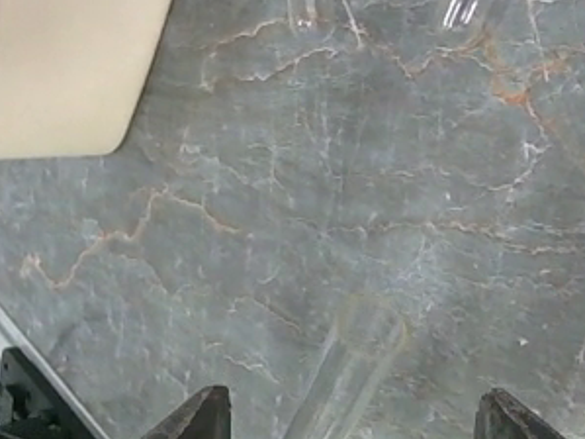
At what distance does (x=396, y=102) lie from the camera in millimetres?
314

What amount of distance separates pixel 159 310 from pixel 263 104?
0.145 m

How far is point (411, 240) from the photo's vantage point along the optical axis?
309 mm

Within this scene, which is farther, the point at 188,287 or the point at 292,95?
the point at 188,287

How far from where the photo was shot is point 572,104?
10.10 inches

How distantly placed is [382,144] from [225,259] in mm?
120

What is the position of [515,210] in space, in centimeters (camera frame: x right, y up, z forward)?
(8.0, 0.3, 27.3)

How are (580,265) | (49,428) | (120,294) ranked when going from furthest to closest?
(49,428), (120,294), (580,265)

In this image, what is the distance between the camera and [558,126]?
260 millimetres

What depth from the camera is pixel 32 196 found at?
56.6 cm

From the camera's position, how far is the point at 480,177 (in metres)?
0.284

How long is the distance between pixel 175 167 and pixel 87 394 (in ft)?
0.614

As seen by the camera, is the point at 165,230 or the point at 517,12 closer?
the point at 517,12

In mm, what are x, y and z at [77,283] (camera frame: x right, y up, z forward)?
(-143, -43, 523)

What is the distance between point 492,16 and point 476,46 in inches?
0.45

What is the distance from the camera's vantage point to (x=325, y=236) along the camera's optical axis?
1.135 ft

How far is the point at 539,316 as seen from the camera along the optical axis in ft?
0.874

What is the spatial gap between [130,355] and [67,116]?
147 mm

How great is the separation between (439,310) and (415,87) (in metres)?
0.088

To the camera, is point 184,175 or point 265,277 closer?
point 265,277

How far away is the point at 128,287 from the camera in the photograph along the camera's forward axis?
0.474m

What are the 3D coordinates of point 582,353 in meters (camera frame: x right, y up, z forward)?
(0.100, -0.046, 0.254)

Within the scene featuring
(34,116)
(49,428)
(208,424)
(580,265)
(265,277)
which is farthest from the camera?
(49,428)
